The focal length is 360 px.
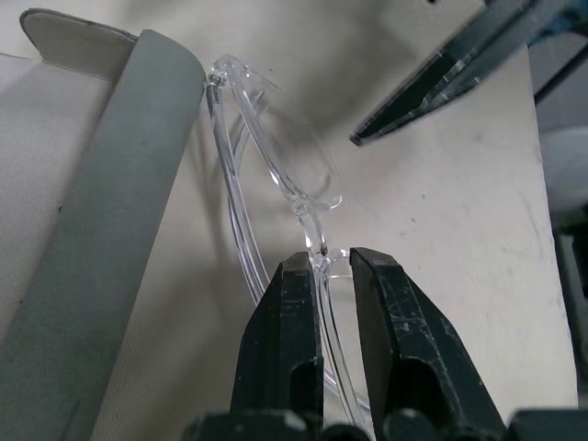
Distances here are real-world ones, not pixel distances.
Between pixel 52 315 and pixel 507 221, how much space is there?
0.518 ft

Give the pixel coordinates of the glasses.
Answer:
(275, 175)

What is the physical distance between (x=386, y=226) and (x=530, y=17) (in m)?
0.075

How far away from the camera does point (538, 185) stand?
0.506 feet

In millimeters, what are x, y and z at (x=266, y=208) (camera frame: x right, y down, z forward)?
(-9, -5, 125)

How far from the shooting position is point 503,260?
14.0 centimetres

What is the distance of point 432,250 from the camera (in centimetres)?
13.5

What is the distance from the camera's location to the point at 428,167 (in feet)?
0.477

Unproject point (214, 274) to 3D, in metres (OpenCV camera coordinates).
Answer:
(-0.025, 0.016, 0.116)

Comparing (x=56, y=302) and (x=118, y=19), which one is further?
(x=118, y=19)

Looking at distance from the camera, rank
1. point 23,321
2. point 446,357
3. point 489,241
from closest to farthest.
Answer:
point 446,357
point 23,321
point 489,241

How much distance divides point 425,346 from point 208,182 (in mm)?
88

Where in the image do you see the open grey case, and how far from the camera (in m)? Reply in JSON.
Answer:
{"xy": [109, 194], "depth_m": 0.095}

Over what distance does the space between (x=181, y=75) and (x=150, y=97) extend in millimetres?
14

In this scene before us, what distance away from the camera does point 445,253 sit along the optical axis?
136mm

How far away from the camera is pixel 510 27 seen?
99 mm

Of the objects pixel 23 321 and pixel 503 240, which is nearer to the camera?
pixel 23 321

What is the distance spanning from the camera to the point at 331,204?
0.131 meters

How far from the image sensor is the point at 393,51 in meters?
0.159
